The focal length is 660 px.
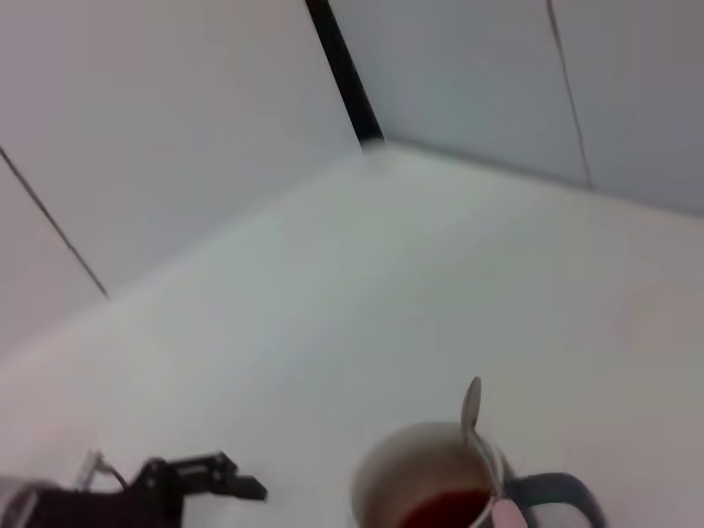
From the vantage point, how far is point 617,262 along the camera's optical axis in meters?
0.541

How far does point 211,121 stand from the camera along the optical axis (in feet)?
2.844

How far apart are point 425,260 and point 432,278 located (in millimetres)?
34

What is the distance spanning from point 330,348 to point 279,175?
0.417 m

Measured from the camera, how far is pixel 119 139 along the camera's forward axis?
0.812m

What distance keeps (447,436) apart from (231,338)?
0.337 m

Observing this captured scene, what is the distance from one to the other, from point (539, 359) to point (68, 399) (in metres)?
0.454

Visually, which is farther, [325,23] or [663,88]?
[325,23]

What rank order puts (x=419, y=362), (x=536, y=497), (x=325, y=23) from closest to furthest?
1. (x=536, y=497)
2. (x=419, y=362)
3. (x=325, y=23)

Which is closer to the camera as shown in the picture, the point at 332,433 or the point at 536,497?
the point at 536,497

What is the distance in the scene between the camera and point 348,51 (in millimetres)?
935

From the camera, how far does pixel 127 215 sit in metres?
0.849

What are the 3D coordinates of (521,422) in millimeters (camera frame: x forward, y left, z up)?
(445, -108, -105)

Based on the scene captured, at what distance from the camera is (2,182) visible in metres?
0.756

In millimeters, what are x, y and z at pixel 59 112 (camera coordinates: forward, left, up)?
(768, 342, 175)

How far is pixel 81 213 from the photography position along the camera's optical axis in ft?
2.690

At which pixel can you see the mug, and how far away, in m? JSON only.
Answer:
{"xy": [439, 492], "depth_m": 0.379}

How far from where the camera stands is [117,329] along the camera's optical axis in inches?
29.05
